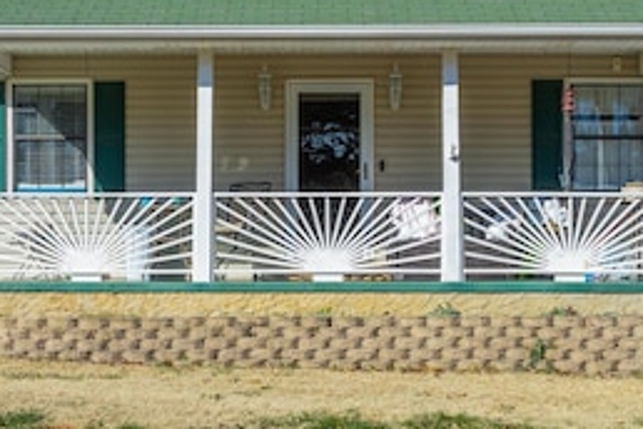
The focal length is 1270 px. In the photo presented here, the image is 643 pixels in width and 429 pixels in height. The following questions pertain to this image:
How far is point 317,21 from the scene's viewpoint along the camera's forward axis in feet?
36.7

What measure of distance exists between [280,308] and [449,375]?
1.62 metres

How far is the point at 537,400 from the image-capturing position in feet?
30.6

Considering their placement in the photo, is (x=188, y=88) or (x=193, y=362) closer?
(x=193, y=362)

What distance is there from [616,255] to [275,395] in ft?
12.3

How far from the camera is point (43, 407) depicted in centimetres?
852

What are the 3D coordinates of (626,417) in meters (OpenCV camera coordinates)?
(2.06, 1.37, 8.66)

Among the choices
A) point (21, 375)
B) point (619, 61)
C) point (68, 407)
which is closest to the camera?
point (68, 407)

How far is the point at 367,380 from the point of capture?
33.7ft

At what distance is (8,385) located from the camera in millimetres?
9531

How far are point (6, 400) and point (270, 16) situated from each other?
4.31 m

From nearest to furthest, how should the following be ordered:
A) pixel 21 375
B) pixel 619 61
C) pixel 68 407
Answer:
pixel 68 407, pixel 21 375, pixel 619 61

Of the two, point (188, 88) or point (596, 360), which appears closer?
point (596, 360)

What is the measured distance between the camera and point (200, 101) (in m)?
11.4

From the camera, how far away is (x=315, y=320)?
11.1m

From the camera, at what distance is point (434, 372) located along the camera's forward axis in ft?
35.5

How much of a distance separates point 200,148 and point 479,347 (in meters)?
3.00

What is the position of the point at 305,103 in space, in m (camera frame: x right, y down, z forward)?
(-0.17, -1.17, 13.29)

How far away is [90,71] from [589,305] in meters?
5.54

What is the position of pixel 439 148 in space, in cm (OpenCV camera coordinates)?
(122, -68, 1310)

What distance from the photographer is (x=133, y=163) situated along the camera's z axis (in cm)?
1311

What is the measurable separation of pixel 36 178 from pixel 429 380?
5.06 m

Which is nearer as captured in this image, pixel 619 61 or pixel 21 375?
pixel 21 375
